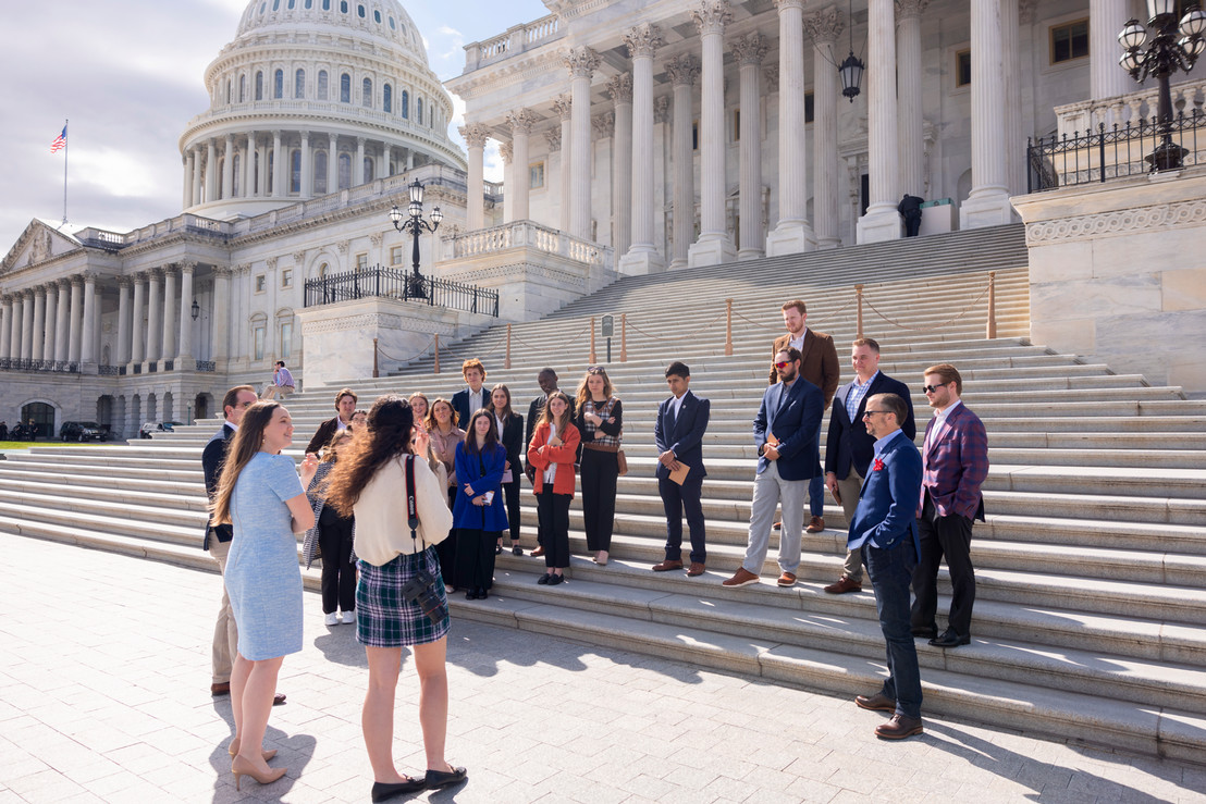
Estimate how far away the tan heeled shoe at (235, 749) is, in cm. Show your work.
Edges: (228, 745), (272, 758)
True size across the line of sight ≈ 26.1 cm
Size in the image = √((272 − 228)² + (758 − 745)²) = 46 px
Focal length ≈ 760 px
Distance from the camera = focal length × true size ÷ size in the image = 760 × 26.1 ÷ 46 = 431.2 cm
